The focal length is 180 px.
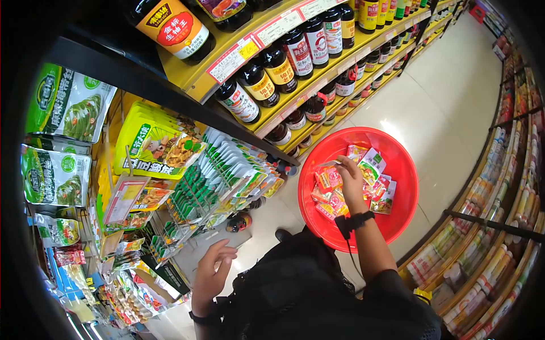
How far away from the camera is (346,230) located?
0.433 m

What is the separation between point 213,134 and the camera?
17.50 inches

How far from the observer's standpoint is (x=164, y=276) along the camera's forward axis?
498 mm

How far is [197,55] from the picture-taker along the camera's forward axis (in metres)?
0.207

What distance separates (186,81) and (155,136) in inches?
3.91

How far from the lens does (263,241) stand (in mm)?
1324

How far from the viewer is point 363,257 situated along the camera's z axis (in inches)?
14.10

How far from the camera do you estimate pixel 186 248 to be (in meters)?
0.669

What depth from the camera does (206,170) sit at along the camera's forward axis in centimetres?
45.1

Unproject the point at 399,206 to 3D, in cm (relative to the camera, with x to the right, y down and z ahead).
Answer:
(55.4, 17.4, 71.5)

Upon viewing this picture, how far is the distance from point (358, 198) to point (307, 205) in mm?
418

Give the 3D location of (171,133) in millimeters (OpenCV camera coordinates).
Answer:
(-190, -63, 240)

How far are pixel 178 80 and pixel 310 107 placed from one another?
0.534m

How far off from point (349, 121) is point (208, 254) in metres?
1.268

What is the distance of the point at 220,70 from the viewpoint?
0.228 m

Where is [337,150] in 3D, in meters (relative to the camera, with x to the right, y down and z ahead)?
(0.241, -0.097, 0.807)
